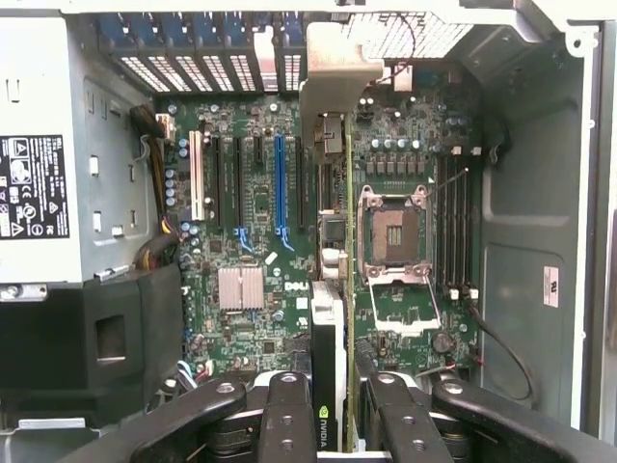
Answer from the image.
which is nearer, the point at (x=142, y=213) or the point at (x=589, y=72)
The point at (x=589, y=72)
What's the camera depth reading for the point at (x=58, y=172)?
0.234 meters
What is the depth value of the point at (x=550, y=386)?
0.288 meters
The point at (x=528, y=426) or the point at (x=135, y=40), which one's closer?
The point at (x=528, y=426)
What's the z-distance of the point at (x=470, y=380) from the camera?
0.413 meters
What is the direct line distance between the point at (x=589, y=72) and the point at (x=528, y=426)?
0.250 meters
